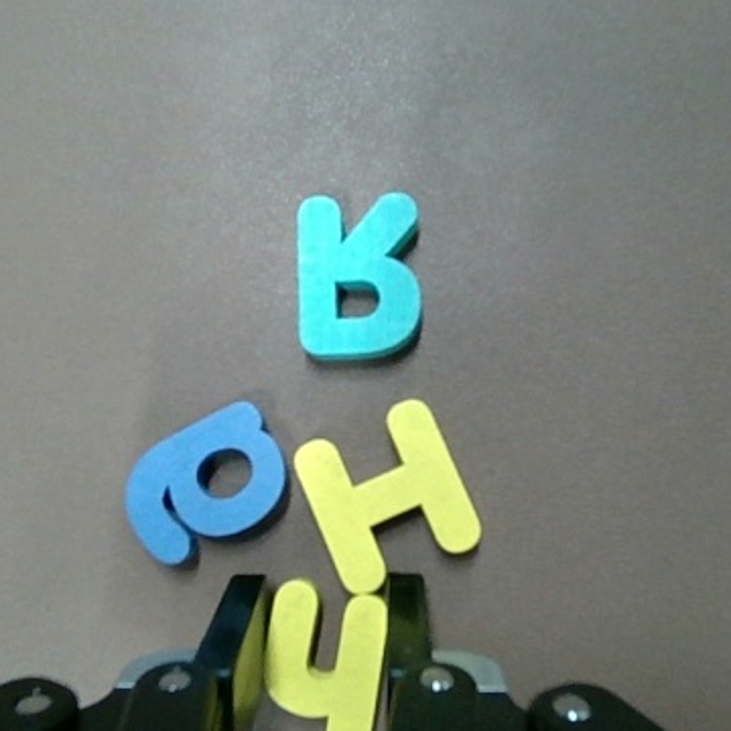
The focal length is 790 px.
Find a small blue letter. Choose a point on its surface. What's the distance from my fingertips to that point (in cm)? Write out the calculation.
Where the fingertips would meet: pixel (324, 645), depth ≈ 16.4 cm
Small blue letter: pixel (360, 262), depth ≈ 16.3 cm
Forward = object depth - fingertip depth = 16.3 - 16.4 = -0.1 cm
Right of the fingertips ≈ 0.8 cm
Down from the fingertips ≈ -8.0 cm
Straight-line distance = √(forward² + right² + down²) = √((-0.1)² + 0.8² + (-8.0)²) = 8.0 cm
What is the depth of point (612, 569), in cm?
15.9
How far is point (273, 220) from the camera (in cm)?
17.5
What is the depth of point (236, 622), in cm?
13.9
